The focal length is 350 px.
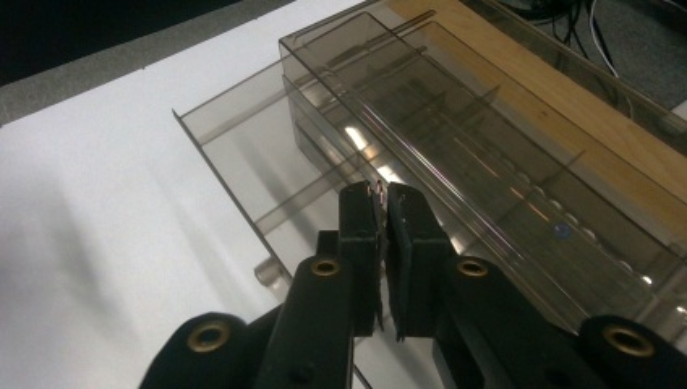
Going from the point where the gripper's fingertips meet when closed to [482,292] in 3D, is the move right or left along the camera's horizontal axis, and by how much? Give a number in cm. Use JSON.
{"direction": "right", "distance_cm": 1.8}

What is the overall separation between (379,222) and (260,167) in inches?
8.22

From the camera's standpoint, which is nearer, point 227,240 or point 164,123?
point 227,240

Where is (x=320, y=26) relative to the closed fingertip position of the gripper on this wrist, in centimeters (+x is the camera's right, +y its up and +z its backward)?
(-2.2, 10.8, -9.5)

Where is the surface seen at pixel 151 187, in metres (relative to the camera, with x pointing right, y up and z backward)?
(-0.150, 0.007, -0.276)

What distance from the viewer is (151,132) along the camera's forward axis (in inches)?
11.87

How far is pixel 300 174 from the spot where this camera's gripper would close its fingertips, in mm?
178

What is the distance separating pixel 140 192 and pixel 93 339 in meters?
0.108

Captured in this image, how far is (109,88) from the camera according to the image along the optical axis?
0.324m

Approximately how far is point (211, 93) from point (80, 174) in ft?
0.415

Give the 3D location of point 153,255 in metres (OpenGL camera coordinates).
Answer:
(-0.135, -0.043, -0.250)

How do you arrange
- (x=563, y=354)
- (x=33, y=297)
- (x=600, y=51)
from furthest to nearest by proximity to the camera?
1. (x=600, y=51)
2. (x=33, y=297)
3. (x=563, y=354)

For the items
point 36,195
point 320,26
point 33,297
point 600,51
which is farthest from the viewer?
point 600,51

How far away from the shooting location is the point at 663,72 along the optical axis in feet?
4.055

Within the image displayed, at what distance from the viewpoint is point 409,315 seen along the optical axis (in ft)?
0.269

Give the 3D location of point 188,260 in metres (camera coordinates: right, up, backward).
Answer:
(-0.109, -0.046, -0.249)

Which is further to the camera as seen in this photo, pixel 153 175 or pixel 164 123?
pixel 164 123

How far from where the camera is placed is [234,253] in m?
0.251

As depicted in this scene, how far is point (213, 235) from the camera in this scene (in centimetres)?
25.8

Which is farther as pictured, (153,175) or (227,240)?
(153,175)

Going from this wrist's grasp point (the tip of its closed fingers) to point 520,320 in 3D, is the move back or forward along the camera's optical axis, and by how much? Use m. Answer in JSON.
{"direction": "back", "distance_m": 0.053}

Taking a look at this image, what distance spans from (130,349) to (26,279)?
95 mm

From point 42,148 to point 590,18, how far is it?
175.8 cm

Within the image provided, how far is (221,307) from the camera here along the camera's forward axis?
23.4 centimetres

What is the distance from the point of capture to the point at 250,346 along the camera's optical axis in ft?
0.200

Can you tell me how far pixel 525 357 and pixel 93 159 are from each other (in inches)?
13.20

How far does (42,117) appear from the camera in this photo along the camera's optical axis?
0.307 metres
